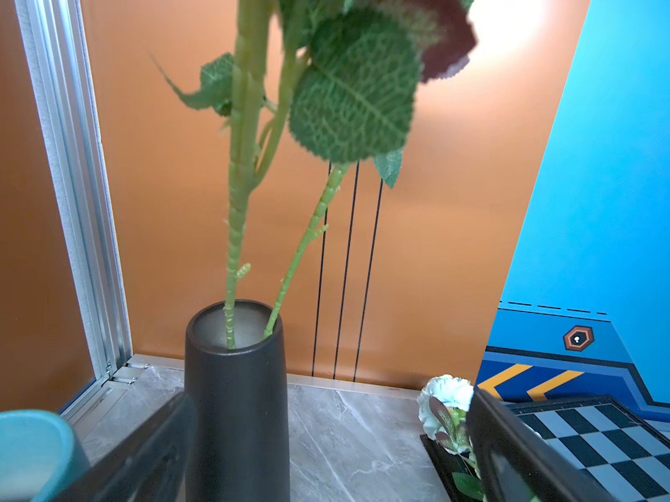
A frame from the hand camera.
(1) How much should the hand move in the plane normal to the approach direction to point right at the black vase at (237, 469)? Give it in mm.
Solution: left: 71 millimeters and down: 145 millimeters
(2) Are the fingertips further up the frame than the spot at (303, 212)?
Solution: no
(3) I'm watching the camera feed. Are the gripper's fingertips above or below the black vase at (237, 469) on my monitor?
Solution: above
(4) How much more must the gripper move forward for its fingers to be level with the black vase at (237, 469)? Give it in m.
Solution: 0.054 meters
